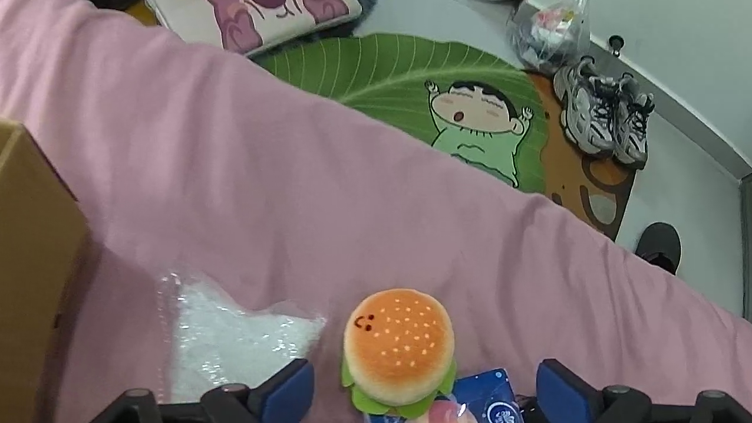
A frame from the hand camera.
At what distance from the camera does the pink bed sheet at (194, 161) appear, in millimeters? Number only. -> 194
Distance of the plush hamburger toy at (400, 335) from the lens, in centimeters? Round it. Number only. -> 18
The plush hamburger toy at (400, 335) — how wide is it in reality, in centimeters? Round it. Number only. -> 4
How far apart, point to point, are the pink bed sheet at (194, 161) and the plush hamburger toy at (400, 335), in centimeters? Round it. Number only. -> 13
